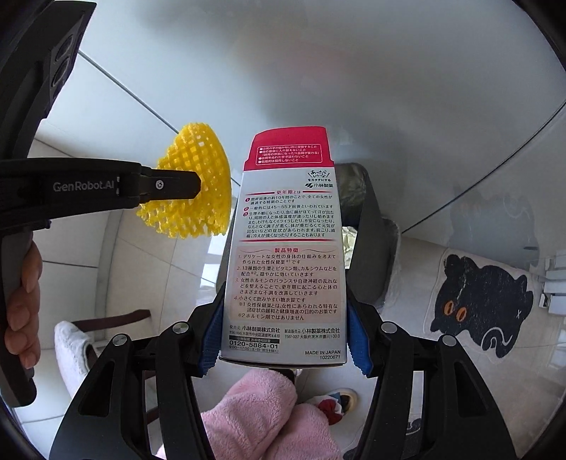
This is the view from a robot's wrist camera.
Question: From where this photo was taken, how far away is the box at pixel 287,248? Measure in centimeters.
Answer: ~10 centimeters.

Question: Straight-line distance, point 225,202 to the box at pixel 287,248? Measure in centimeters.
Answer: ~6 centimeters.

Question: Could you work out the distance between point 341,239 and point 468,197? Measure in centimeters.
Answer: ~22 centimeters.

